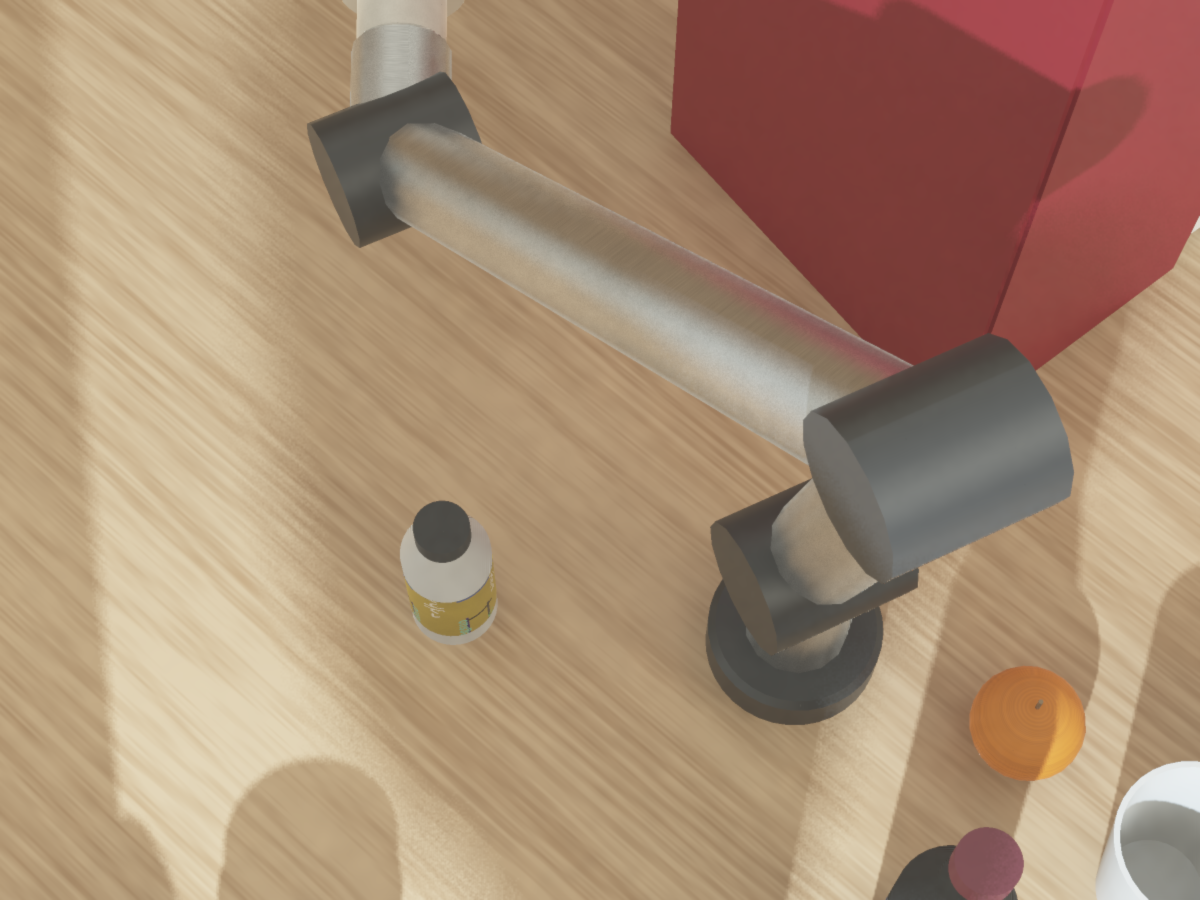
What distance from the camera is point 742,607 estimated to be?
1.092 meters

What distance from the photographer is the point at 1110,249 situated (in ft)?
3.849

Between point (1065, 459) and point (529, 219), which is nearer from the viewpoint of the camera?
point (1065, 459)

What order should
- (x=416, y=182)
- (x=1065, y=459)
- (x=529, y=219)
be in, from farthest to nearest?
(x=416, y=182)
(x=529, y=219)
(x=1065, y=459)

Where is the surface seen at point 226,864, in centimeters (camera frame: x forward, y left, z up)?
(115.1, 20.2, -22.4)

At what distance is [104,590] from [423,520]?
0.223 m

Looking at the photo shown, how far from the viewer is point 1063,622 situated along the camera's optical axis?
1.209 meters

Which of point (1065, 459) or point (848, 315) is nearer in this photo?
point (1065, 459)

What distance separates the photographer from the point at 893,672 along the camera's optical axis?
119.7 centimetres

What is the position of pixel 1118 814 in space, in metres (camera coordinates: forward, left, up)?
(1.059, -0.258, -0.181)

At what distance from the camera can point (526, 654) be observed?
1.200 metres

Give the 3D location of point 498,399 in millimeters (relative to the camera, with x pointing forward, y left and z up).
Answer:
(1266, 60, 30)

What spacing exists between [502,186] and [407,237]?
0.256 m

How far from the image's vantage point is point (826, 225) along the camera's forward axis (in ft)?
4.035

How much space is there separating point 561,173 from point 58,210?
0.313 m

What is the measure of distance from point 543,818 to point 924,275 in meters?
0.362

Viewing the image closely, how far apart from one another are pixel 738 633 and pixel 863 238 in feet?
0.766

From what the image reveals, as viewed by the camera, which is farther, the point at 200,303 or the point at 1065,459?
the point at 200,303

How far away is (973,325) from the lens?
1.149 metres

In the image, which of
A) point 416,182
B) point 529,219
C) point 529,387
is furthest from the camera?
point 529,387

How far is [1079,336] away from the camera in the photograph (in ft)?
4.201

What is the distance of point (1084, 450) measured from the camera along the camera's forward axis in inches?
49.35

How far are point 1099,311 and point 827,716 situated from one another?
0.984 ft
